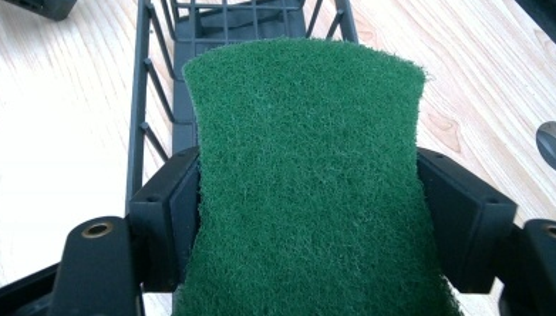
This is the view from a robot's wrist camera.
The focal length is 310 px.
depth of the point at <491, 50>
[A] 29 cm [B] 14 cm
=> A
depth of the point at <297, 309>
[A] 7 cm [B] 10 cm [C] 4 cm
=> A
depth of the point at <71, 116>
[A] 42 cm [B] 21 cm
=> B
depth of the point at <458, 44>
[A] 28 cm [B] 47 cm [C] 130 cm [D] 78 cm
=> A
